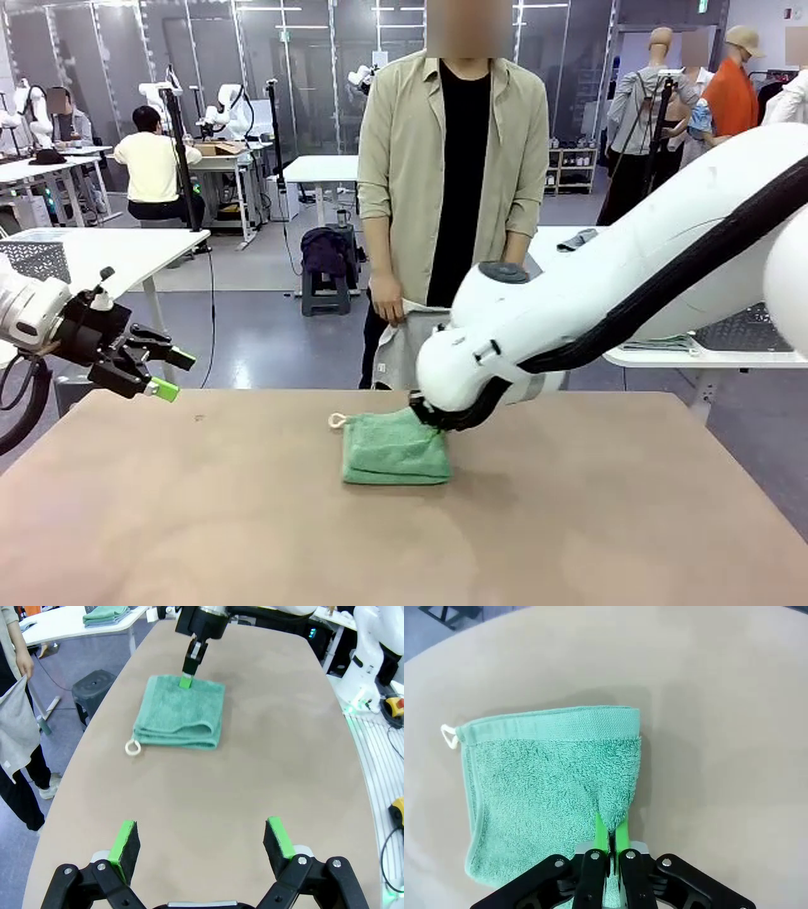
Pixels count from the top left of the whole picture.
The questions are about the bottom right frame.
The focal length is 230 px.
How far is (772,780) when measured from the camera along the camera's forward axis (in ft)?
0.486

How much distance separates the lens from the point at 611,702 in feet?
0.560

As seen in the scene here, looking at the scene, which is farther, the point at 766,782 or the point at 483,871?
the point at 483,871

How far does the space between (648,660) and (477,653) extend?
0.576 ft

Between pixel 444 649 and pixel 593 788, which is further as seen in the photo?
pixel 444 649

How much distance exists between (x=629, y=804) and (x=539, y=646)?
153 mm

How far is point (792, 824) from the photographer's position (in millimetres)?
146

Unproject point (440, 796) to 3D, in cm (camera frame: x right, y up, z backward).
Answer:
(-20.8, -4.5, -23.1)

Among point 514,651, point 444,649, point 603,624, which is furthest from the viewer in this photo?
point 444,649

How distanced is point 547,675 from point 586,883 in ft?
0.529

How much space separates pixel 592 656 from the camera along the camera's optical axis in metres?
0.170

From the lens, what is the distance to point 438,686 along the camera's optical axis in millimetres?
214

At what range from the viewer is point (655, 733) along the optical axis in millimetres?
166

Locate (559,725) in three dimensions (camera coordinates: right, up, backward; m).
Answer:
(-0.030, 0.022, -0.142)

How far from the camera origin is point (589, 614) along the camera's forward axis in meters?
0.165

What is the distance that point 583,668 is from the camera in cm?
17.2

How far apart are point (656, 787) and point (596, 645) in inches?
4.82
